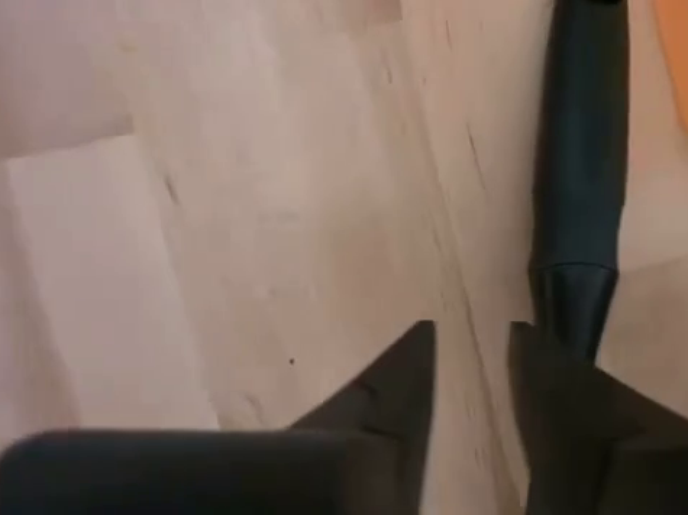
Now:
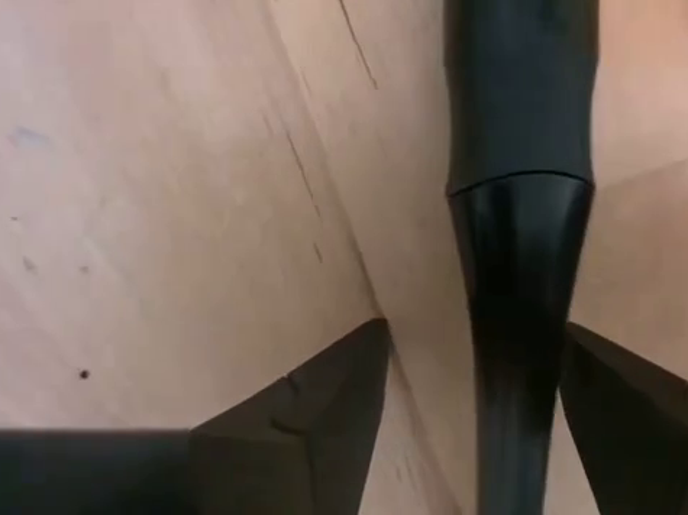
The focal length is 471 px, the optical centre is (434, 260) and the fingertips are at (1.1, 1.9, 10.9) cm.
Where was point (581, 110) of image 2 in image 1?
[612, 229]
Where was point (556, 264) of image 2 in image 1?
[594, 318]
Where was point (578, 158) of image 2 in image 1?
[608, 256]
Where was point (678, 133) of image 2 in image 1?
[677, 239]
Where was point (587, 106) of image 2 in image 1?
[617, 223]
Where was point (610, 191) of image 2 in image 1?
[629, 275]
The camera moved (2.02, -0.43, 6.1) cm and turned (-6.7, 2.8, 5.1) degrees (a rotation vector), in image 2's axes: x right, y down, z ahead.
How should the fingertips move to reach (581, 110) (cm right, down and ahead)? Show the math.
In image 1: (612, 229)
Lens distortion: small
Corrected for the turn = (612, 229) rotated by (6.7, -2.8, -5.1) degrees = (583, 159)
Parallax in y = 159 - 110 = 49 px
Pixels from centre = 159 - 260 = -101 px
Depth = (focal length × move down - pixels from centre × move ahead) / parallax = (471 × (-0.43) - (-101) × 6.1) / 49 = (-202.53 - (-616.1)) / 49 = 413.57 / 49 = 8.4 cm
Right of the camera = (x - centre x) × depth / focal length = (581 - 434) × 8.4 / 471 = 2.6 cm
Down from the camera = (y - centre y) × depth / focal length = (110 - 260) × 8.4 / 471 = -2.7 cm
From the fingertips = (right, down, depth) - fingertips = (2.6, -2.7, 8.4) - (1.1, 1.9, 10.9) = (1.5, -4.6, -2.5) cm
Would the fingertips close on that exact spot? no
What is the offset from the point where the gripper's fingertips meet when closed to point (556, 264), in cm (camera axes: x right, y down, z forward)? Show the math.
In image 1: (594, 318)
Lens distortion: small, but the point shifts too little to triangulate reliably
Depth by eye ≈ 9.1 cm
Right of the camera = (x - centre x) × depth / focal length = (556 - 434) × 9.1 / 471 = 2.4 cm
Down from the camera = (y - centre y) × depth / focal length = (264 - 260) × 9.1 / 471 = 0.1 cm
From the fingertips = (right, down, depth) - fingertips = (2.4, 0.1, 9.1) - (1.1, 1.9, 10.9) = (1.3, -1.8, -1.8) cm
Would the fingertips close on that exact spot? no
